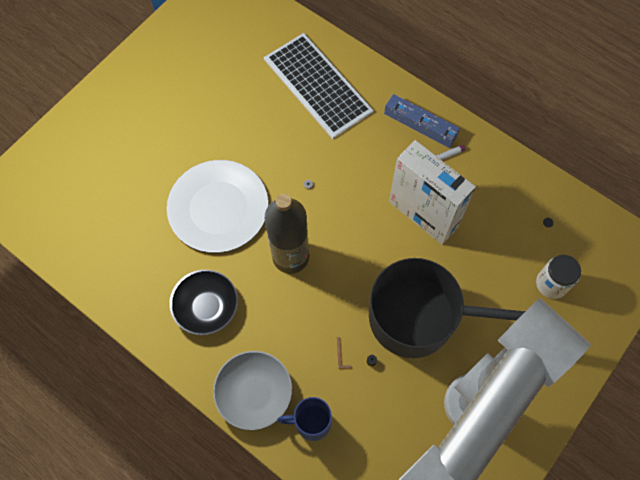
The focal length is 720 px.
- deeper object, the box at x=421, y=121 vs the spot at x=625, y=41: the spot at x=625, y=41
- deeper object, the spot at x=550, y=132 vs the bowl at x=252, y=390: the spot at x=550, y=132
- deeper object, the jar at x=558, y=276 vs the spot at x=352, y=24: the spot at x=352, y=24
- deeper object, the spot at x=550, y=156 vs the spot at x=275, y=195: the spot at x=550, y=156
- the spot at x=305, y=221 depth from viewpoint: 1.48 m
